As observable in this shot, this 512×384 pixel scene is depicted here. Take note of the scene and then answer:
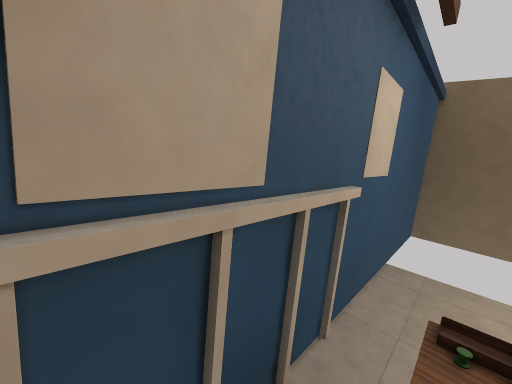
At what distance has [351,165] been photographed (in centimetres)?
211.6

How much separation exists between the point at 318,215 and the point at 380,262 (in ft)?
8.29

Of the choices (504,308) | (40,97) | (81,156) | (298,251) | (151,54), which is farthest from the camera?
(504,308)

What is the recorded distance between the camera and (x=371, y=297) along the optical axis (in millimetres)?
2988

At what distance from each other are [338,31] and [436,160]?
4.95 m

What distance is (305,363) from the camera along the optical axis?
196.2cm

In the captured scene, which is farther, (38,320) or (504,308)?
(504,308)

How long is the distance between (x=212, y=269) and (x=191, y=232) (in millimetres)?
281

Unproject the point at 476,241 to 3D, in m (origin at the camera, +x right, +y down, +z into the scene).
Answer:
(4.347, 0.976, 4.902)

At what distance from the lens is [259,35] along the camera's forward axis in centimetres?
103.9

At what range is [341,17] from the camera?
1.54m

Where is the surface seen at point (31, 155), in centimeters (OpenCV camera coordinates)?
(-51.9, -8.4, 57.5)

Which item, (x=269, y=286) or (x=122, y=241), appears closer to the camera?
(x=122, y=241)

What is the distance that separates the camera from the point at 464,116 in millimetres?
4889

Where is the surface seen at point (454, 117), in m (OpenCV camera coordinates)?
(3.984, -1.495, 4.990)

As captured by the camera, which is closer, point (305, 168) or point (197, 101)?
point (197, 101)

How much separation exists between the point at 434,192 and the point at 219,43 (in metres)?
5.92

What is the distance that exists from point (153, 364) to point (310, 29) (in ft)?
5.60

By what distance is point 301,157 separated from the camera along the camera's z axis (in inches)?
58.50

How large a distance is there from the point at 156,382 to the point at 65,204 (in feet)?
2.62

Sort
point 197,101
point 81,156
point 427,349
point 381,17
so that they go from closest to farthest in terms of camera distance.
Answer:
point 81,156 → point 197,101 → point 427,349 → point 381,17

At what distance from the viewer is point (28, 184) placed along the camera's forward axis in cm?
58.1

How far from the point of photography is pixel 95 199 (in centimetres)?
70.0
